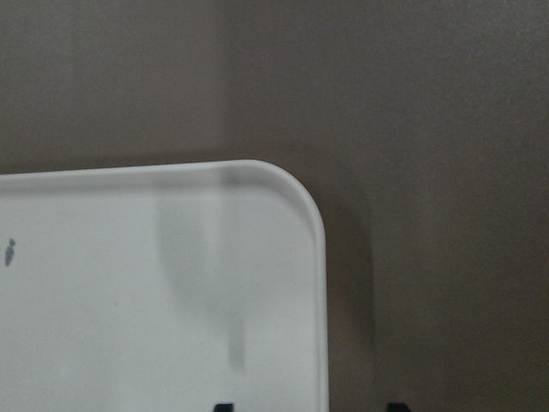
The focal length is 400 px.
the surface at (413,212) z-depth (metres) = 0.154
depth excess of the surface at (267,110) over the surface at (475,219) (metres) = 0.028
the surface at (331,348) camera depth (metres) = 0.165
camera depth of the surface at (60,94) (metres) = 0.219
